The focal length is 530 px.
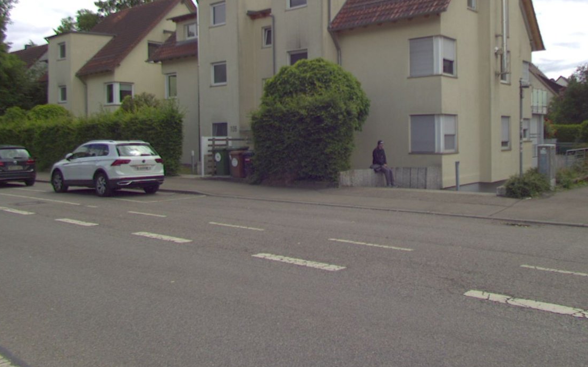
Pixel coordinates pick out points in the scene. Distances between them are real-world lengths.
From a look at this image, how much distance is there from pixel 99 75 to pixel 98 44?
3045 millimetres

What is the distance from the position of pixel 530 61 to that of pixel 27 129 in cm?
2686

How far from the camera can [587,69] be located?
4679 centimetres

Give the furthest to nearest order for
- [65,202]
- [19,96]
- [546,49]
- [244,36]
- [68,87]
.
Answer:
1. [19,96]
2. [68,87]
3. [546,49]
4. [244,36]
5. [65,202]

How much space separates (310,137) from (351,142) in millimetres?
1277

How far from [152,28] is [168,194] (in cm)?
2138

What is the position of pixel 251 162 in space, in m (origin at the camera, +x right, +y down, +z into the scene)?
(-1.40, -0.70, 17.96)

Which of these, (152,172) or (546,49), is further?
(546,49)

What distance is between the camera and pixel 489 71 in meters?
20.6

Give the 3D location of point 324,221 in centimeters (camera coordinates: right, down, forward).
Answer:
(59, 70, 1032)

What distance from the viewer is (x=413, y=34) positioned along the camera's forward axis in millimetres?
19059

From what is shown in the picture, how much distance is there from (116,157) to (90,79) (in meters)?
21.8

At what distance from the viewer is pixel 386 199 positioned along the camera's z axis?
517 inches

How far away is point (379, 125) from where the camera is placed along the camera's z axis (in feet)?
66.8

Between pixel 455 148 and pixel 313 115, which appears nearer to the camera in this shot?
pixel 313 115

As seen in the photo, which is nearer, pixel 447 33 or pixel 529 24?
pixel 447 33

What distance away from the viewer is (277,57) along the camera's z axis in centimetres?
2240

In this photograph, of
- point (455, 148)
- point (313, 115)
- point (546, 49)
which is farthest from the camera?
point (546, 49)

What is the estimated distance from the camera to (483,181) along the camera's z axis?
21.2 meters

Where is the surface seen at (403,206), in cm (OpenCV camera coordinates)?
(251, 51, 1200)

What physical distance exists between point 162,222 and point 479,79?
49.8 ft

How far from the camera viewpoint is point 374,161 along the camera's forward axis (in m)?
17.5

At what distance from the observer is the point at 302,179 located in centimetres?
1661
